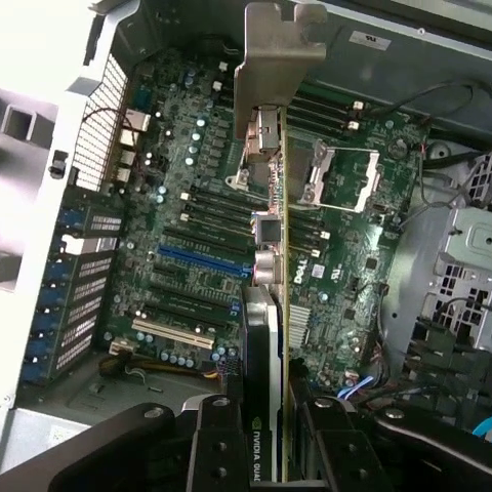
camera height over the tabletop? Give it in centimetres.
44.3

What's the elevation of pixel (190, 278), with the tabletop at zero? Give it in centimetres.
1.6

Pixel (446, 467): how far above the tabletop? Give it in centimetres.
35.9

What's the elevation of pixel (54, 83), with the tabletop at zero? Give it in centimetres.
0.0

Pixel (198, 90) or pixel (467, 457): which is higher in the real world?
pixel (467, 457)

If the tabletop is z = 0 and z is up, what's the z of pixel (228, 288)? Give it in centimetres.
1.6

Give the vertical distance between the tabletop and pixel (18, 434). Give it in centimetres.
16.1

